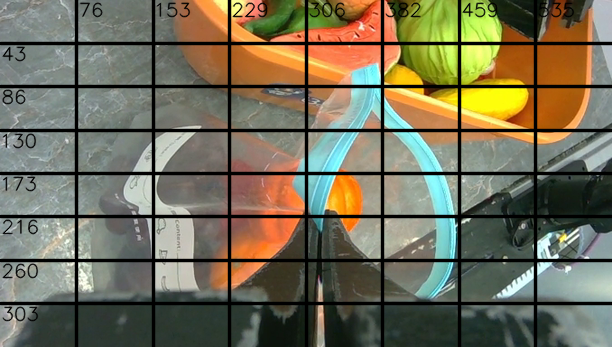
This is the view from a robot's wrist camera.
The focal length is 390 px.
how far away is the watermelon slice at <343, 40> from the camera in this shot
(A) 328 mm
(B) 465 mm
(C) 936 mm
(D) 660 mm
A
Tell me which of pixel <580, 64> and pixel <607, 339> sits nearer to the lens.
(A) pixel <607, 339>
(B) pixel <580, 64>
B
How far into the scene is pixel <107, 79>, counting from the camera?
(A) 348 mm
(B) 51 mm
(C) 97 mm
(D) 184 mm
A
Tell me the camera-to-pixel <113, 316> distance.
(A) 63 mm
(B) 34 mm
B
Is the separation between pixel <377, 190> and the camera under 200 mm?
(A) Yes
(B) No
B
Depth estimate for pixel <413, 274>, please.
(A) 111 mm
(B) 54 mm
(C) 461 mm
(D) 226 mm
C
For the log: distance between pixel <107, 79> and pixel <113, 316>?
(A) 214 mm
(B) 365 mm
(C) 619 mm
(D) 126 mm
B
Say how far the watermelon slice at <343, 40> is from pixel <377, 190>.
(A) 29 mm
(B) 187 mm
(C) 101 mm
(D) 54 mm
B
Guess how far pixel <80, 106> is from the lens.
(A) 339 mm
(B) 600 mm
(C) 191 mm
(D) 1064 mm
A
